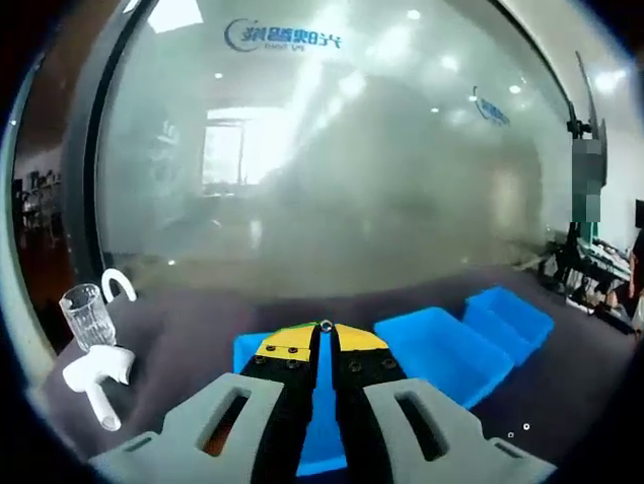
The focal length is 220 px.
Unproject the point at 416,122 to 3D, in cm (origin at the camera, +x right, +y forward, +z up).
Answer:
(20.4, 38.4, 25.9)

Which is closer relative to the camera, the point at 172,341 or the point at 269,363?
the point at 269,363

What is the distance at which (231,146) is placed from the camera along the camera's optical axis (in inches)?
13.33

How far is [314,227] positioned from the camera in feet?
1.342

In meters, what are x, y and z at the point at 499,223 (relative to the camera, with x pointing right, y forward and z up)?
(0.594, 0.540, 0.056)

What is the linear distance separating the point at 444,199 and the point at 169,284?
0.666 m

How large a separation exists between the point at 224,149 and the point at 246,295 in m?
0.283

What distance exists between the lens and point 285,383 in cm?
6.5

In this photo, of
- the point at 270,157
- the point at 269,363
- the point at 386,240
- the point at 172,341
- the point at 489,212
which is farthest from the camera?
the point at 489,212

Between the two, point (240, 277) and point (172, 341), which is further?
point (240, 277)

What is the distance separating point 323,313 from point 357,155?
0.300 meters

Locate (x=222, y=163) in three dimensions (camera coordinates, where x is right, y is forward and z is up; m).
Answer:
(-0.182, 0.345, 0.140)

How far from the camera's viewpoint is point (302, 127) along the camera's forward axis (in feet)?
1.156

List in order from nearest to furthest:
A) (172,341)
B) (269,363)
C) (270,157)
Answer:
(269,363), (172,341), (270,157)

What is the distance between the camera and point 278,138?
35.1 centimetres

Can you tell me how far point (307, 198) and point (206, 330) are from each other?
288 mm

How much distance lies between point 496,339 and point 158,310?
57.0cm

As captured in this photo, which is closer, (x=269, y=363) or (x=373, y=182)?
(x=269, y=363)

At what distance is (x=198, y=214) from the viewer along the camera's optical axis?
362mm

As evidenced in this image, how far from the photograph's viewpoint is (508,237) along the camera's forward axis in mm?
581

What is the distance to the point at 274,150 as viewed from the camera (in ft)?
1.167

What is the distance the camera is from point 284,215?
39.2 centimetres

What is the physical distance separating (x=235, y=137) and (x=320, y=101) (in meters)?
0.171
